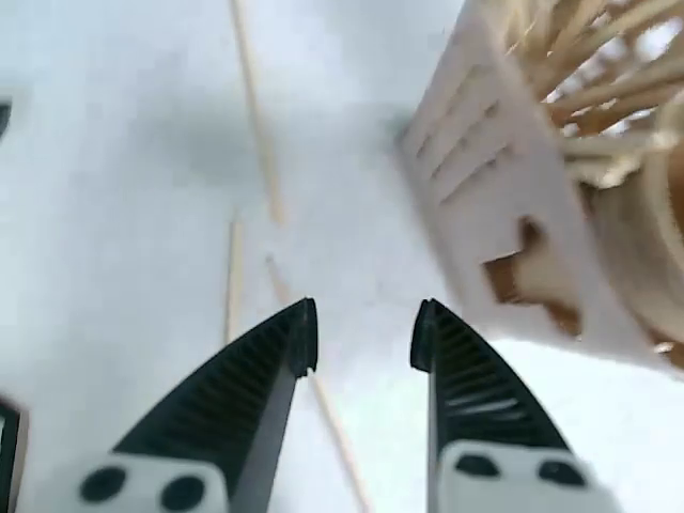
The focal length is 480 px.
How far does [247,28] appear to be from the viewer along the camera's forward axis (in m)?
0.311

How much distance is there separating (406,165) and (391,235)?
0.149ft

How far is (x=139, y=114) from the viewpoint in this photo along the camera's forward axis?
29.7 centimetres

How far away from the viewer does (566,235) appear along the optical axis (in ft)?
0.497

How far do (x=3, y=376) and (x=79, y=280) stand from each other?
0.066 meters

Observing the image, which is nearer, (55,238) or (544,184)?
(544,184)

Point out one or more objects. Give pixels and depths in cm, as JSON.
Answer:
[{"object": "basket", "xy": [502, 182], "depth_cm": 18.3}]

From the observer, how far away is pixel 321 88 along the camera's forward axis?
0.305 meters

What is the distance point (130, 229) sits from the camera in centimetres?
28.4

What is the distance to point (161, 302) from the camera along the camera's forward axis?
0.914 ft

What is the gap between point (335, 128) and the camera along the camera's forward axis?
0.986 ft

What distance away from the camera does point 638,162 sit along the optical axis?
11.9 cm

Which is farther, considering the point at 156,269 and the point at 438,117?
the point at 156,269

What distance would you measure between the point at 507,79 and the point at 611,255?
6.3 cm

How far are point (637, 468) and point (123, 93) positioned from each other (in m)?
0.380

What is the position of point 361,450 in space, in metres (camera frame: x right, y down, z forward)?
(0.005, 0.109, 0.272)

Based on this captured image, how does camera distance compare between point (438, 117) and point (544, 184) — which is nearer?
point (544, 184)

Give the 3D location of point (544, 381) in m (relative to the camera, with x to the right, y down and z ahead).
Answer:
(0.112, 0.073, 0.283)
